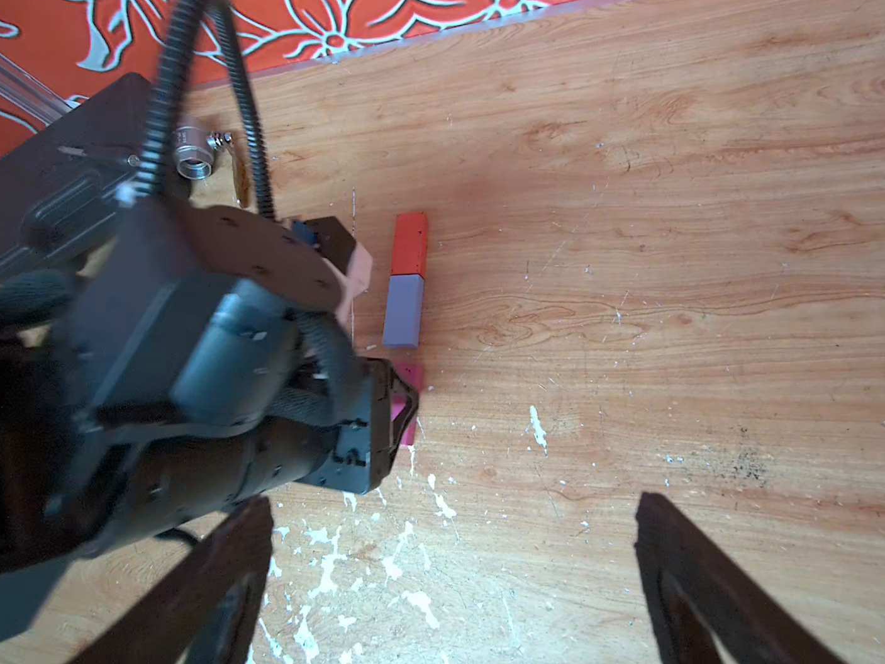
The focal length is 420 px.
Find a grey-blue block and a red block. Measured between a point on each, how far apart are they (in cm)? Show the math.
Grey-blue block: at (402, 314), depth ≈ 37.7 cm
Red block: at (411, 222), depth ≈ 41.0 cm
Difference in the image plane ≈ 8.0 cm
Depth difference = 41.0 - 37.7 = 3.3 cm
Straight-line distance = √(difference in the image plane² + depth difference²) = √(8.0² + 3.3²) = 8.7 cm
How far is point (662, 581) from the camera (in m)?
0.09
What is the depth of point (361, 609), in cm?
31.2
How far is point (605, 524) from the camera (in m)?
0.29
